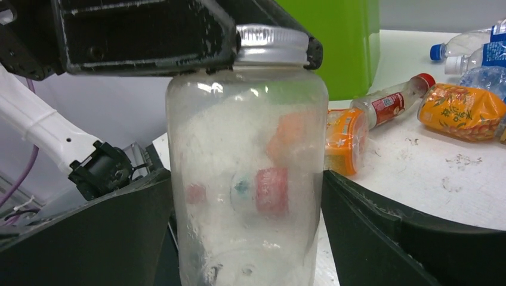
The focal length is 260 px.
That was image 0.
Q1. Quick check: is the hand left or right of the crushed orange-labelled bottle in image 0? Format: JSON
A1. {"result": "left"}

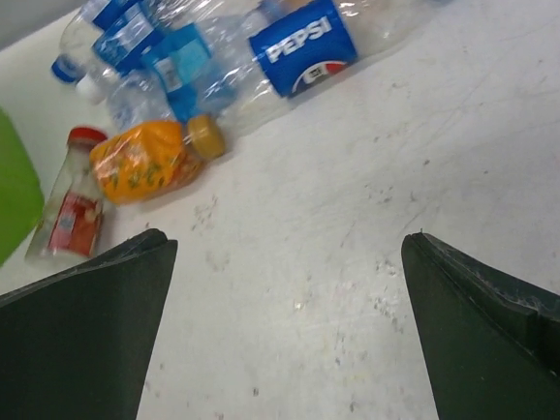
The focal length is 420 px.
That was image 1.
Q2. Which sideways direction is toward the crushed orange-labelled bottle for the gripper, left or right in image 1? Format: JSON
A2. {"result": "left"}

